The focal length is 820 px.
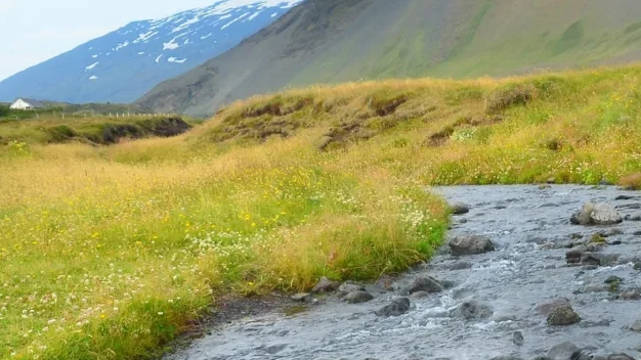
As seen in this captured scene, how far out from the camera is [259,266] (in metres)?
17.8

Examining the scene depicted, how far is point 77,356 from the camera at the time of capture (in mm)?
12129

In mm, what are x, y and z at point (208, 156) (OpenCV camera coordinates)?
(-6183, -1266, 47447)

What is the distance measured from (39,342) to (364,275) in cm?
714

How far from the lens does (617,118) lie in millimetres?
34798

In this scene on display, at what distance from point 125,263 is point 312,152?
26107 mm

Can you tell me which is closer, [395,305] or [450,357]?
[450,357]

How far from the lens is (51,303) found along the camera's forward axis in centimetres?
1469

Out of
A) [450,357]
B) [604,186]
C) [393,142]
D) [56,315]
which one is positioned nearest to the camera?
[450,357]

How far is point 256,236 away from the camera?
1955cm

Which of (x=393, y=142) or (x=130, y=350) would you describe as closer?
(x=130, y=350)

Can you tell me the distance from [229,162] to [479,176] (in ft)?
34.4

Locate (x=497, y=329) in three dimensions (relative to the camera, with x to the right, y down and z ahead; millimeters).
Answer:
(2741, 2330, 12417)

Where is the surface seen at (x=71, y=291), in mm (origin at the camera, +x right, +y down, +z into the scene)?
(-4429, 2032, 15379)

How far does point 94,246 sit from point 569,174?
18.8 meters

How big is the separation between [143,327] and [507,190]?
1930cm

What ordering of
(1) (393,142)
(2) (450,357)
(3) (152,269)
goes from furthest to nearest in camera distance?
(1) (393,142), (3) (152,269), (2) (450,357)

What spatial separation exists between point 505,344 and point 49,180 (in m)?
25.8

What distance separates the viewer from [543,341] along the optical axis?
11465 millimetres

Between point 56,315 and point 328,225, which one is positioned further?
point 328,225

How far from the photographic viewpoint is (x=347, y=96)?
61.3 meters

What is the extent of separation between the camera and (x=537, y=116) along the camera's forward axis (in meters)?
41.8

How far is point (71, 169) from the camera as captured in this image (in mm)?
39735
